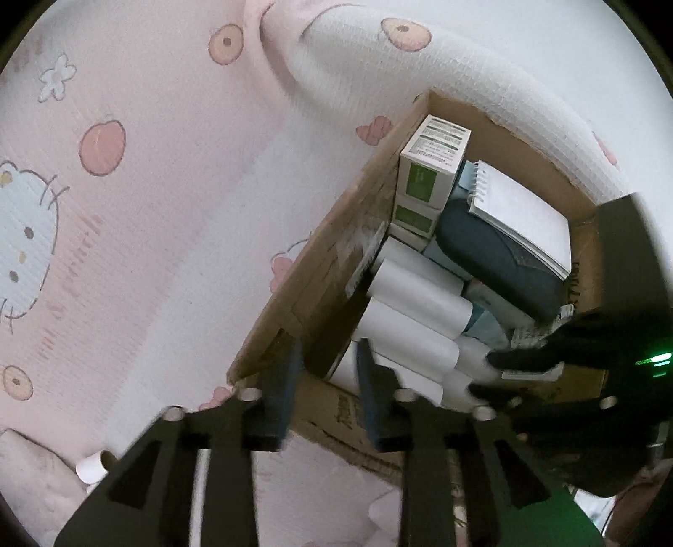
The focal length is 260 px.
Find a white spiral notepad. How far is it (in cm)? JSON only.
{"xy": [499, 200], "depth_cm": 17.8}
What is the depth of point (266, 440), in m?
0.065
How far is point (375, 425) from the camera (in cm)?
7.0
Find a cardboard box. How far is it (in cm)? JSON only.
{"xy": [431, 158], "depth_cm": 16.7}
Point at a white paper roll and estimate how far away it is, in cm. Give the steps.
Position in the image: (400, 338)
Endpoints: (396, 362), (418, 322)
Span in pixels = √((418 - 396)² + (362 - 322)²) = 46 px
Actual span ≈ 3.9 cm
Distance from the camera = focal length · actual span / span in pixels = 260 · 3.9 / 46 = 22.0 cm
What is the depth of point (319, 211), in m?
0.325
